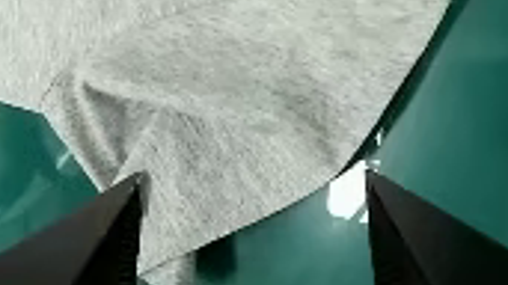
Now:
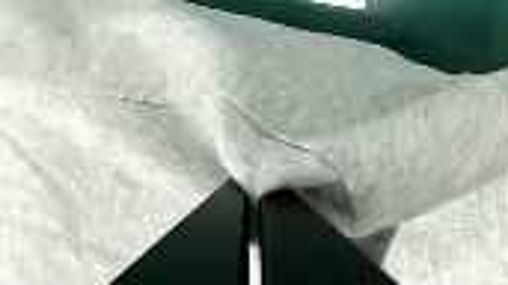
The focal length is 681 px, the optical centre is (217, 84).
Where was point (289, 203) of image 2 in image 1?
on the gripper
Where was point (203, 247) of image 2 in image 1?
on the gripper
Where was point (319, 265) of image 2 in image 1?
on the gripper
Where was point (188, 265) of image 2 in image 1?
on the gripper
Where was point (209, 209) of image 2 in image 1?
on the gripper
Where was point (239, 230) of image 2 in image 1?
on the gripper
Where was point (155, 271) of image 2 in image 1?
on the gripper
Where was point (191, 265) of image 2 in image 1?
on the gripper
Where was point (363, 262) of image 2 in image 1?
on the gripper
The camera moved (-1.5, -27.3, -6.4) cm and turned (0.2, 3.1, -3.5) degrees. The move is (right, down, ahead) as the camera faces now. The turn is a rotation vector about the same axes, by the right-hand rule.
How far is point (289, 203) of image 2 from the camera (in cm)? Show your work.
Same point in image 1: it moves with the camera, so can't triangulate
Depth ≈ 14.4 cm
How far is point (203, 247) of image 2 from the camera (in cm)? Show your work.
Same point in image 1: it moves with the camera, so can't triangulate
Depth ≈ 12.1 cm
